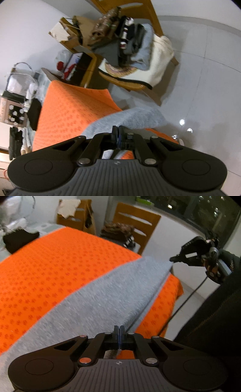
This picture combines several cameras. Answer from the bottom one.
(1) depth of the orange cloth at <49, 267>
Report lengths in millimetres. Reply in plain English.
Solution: That's 261 millimeters.
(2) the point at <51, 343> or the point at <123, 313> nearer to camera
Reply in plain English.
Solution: The point at <51, 343> is the nearer one.
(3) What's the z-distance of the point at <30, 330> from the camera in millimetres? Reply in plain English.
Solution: About 141 millimeters.
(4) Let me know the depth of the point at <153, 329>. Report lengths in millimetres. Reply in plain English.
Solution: Depth: 219 millimeters.
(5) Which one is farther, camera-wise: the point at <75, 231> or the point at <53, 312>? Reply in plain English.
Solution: Looks like the point at <75, 231>.
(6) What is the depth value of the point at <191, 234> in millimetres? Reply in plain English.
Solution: The depth is 1023 millimeters.
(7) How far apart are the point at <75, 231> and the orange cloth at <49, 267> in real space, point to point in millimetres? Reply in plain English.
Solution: I'd say 283 millimeters.
